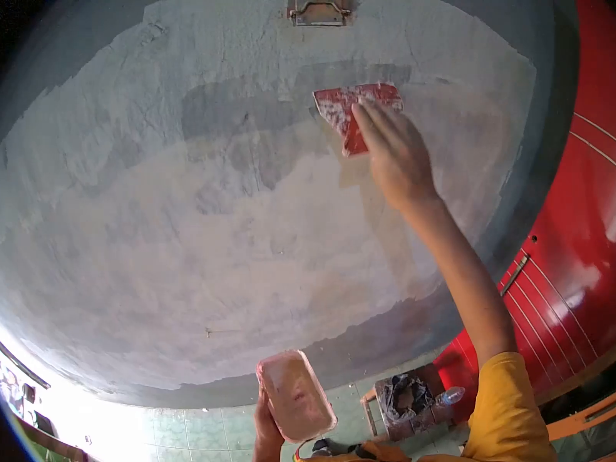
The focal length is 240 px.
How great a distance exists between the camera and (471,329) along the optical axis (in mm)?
255

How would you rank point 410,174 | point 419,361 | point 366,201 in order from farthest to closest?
point 419,361, point 366,201, point 410,174

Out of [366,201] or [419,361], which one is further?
[419,361]

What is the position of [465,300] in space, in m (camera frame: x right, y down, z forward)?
(0.210, 0.093, 0.257)

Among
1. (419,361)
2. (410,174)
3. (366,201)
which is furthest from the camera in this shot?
(419,361)

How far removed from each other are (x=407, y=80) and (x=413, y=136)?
11.9cm

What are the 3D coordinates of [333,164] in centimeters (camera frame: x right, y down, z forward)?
(4.0, -10.7, 36.6)

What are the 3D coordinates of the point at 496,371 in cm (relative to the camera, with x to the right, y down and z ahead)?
(23.3, 17.7, 18.6)

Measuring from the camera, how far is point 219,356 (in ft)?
2.200

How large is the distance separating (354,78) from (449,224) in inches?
9.54

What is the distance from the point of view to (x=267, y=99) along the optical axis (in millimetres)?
281

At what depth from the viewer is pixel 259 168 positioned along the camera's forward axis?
341 millimetres

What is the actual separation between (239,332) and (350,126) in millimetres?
576

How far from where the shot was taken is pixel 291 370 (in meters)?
0.455

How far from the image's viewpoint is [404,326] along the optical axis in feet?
2.837

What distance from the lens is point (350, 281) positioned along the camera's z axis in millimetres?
568

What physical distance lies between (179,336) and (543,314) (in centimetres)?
104.0

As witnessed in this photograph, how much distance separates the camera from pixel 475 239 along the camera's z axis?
58.7 centimetres

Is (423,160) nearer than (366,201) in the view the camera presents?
Yes

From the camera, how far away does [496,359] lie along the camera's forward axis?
0.653 ft

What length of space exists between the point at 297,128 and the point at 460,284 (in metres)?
0.312

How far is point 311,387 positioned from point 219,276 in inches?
11.92

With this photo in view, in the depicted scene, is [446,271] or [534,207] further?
[534,207]
